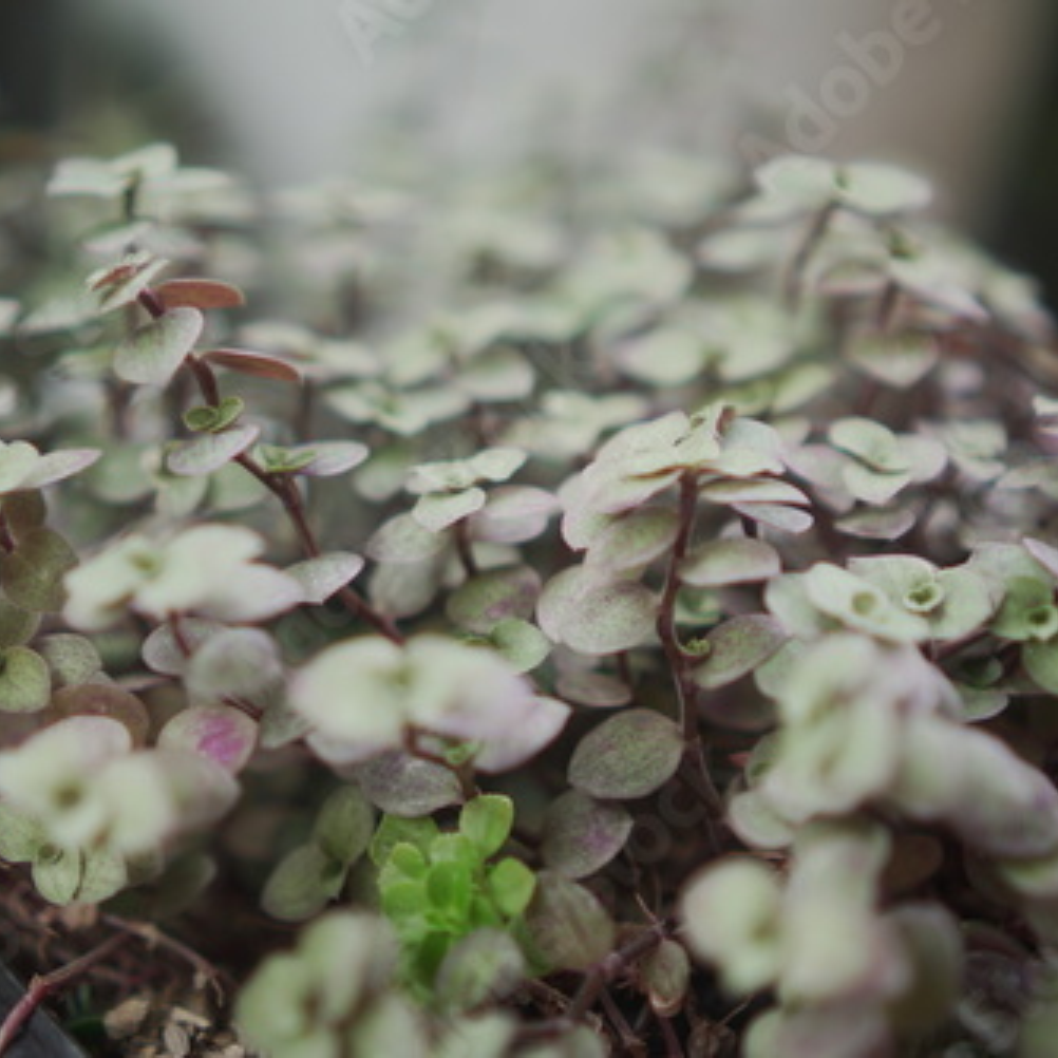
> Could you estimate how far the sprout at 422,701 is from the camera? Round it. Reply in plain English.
It's roughly 0.13 meters from the lens.
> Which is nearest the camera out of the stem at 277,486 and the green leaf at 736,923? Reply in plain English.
The green leaf, it seems.
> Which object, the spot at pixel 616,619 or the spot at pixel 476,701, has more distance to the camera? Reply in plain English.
That's the spot at pixel 616,619.
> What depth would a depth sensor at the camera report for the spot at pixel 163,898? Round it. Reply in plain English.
0.16 meters, roughly.
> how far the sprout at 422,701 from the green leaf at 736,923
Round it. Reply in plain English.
That's roughly 0.03 meters.
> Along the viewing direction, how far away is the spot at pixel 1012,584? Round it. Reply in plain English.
That's 0.15 meters.
